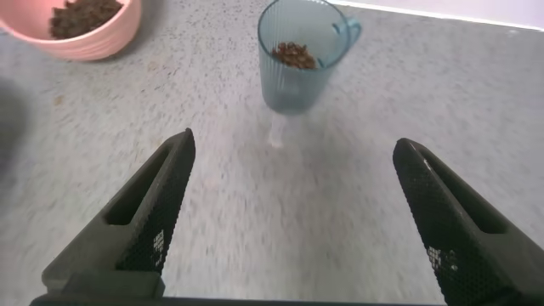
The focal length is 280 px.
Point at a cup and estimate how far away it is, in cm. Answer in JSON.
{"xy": [307, 22], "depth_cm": 28.2}
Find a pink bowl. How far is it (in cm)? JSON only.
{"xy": [25, 14], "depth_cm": 30.7}
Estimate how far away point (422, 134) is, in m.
0.338
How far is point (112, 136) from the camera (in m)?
0.317
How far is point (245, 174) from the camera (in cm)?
31.2
